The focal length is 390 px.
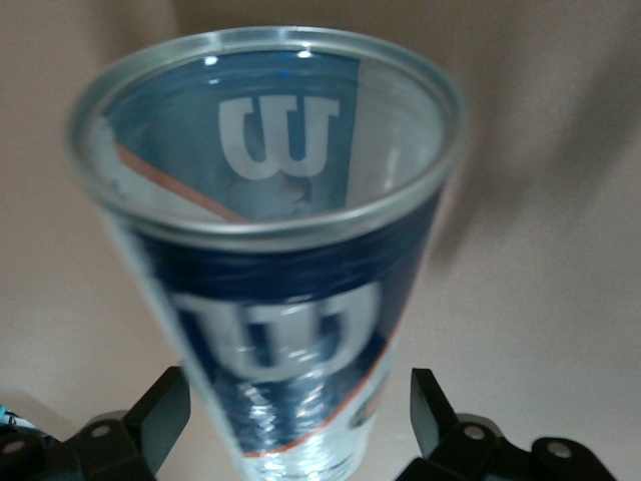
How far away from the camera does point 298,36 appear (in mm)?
99

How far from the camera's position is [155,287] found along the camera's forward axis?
9.5cm

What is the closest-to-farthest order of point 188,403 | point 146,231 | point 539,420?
point 146,231
point 188,403
point 539,420

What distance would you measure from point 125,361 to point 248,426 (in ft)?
0.624

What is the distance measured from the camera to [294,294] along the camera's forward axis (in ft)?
0.295

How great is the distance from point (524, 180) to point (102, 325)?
0.801 ft

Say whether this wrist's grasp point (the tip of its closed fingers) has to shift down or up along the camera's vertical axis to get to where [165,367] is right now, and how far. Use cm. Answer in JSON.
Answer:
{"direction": "down", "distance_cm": 2.4}

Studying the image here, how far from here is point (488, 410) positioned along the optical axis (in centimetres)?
25.2

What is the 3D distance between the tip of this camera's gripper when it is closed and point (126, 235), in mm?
104

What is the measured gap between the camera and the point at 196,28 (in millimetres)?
105

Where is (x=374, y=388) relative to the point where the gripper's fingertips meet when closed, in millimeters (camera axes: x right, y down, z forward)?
(39, 19, 54)

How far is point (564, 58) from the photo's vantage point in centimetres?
9.7

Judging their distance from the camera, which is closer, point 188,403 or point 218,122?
point 218,122

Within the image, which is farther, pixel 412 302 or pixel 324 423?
pixel 412 302

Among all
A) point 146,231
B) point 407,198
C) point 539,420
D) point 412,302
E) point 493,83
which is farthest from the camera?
point 539,420

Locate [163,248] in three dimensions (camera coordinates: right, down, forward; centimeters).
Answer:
(-3.4, 0.1, 8.1)

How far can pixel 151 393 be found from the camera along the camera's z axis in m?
0.127

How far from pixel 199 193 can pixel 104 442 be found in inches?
3.01

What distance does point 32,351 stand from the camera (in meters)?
0.289

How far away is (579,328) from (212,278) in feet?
0.564

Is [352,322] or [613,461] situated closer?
[352,322]

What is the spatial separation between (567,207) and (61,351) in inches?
12.81

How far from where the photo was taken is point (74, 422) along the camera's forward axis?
0.417 m

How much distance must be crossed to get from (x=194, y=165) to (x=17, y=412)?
464 millimetres

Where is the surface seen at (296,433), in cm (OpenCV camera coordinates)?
(-0.9, 6.5, 13.3)

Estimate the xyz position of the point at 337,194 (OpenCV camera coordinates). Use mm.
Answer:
(4, -17, 130)

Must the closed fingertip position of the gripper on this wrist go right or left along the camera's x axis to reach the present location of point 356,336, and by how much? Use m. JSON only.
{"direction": "right", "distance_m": 0.020}
